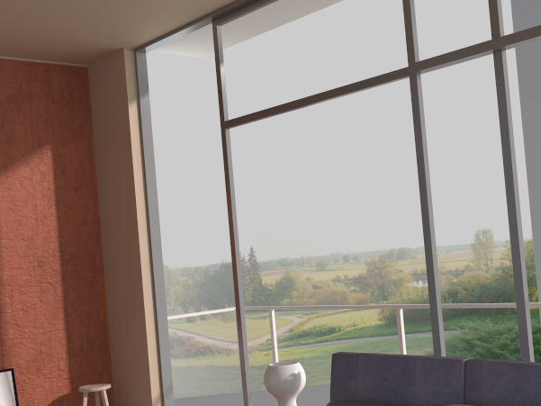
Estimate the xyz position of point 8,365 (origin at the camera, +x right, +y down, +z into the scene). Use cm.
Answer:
(-193, 120, 596)

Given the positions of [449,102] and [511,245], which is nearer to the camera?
[511,245]

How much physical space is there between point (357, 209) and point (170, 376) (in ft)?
56.9

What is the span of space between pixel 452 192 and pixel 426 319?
3786 millimetres

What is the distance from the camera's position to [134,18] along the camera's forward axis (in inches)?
216

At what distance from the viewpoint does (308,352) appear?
2282 cm

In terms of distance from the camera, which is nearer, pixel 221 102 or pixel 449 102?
pixel 221 102

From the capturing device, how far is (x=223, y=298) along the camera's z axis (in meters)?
22.9

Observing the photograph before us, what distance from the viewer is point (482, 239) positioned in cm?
2306

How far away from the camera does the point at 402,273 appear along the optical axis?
2298cm

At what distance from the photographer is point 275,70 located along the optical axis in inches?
920

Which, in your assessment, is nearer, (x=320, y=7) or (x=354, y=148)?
(x=320, y=7)

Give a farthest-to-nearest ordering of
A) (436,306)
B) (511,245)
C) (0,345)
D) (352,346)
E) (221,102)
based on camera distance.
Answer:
1. (352,346)
2. (0,345)
3. (221,102)
4. (436,306)
5. (511,245)

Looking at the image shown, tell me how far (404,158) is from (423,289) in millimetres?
3846

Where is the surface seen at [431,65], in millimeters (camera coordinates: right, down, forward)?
(824, -703, 4069)

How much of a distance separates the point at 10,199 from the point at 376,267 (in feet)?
58.2

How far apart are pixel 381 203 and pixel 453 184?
7.21 ft

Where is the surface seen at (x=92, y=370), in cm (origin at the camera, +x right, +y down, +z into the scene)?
(-141, 133, 637)

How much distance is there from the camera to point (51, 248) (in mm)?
6270

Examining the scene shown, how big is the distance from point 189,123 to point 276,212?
141 inches

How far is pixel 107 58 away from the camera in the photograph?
6.39 meters

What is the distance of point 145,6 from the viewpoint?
5.26 meters

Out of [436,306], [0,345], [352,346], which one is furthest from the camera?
[352,346]
